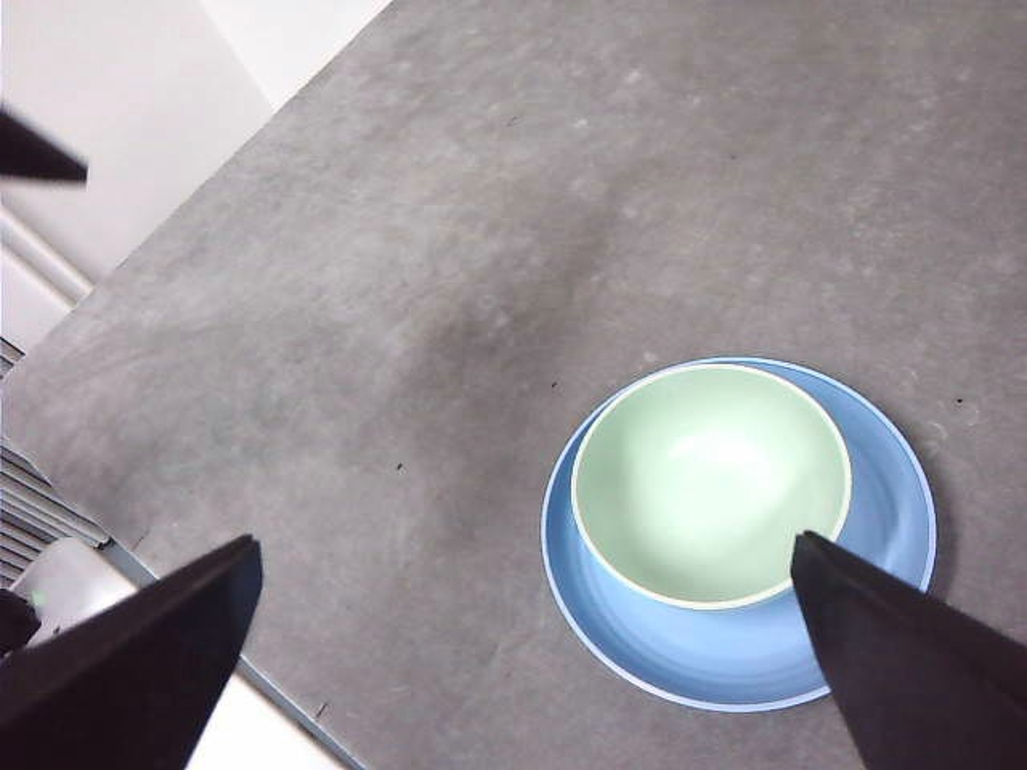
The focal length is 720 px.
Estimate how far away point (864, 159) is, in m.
0.52
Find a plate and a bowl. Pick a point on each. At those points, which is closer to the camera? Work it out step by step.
Plate: at (743, 658), depth ~ 36.0 cm
Bowl: at (714, 461), depth ~ 42.3 cm
Compare the depths: 36.0 < 42.3
Closer to the camera: plate
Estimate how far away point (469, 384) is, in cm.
52.4
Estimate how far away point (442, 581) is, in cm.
44.1
